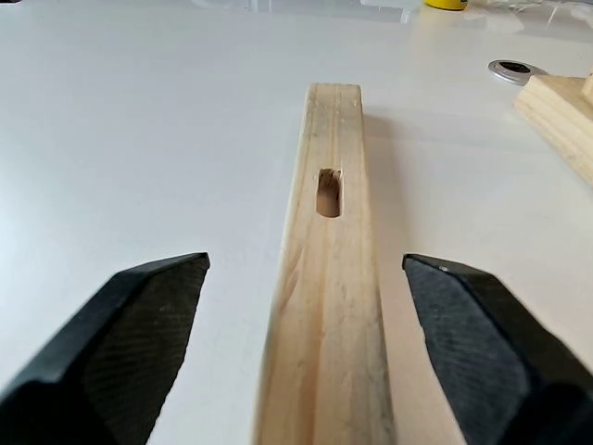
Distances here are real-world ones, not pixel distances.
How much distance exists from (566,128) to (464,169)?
0.286ft

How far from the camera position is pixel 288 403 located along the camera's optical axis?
76mm

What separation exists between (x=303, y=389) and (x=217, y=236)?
3.42 inches

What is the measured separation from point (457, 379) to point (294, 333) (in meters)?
0.04

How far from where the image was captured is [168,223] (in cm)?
14.4

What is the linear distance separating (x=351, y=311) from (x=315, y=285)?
15 millimetres

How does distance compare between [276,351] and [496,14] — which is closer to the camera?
[276,351]

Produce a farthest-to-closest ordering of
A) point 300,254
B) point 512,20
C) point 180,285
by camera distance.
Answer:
1. point 512,20
2. point 300,254
3. point 180,285

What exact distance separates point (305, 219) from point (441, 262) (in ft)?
0.18

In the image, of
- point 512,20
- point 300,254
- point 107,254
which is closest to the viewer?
point 300,254

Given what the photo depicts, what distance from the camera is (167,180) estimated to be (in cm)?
16.4

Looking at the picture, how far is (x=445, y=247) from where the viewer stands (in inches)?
5.53

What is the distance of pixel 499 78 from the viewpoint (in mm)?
262

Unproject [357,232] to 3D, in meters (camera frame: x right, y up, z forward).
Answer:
(0.022, 0.004, 0.113)

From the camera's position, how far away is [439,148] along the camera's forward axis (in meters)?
0.19

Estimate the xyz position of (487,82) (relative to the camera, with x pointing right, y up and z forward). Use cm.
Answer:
(16.8, 14.5, 25.4)

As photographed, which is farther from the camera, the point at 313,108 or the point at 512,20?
the point at 512,20

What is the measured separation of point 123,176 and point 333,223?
5.12 inches

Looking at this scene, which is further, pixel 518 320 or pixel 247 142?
pixel 247 142

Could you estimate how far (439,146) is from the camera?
7.61 inches

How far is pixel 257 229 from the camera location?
5.62 inches

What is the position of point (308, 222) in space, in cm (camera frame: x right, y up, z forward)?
(0.2, 0.8, 11.5)

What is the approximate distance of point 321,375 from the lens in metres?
0.08
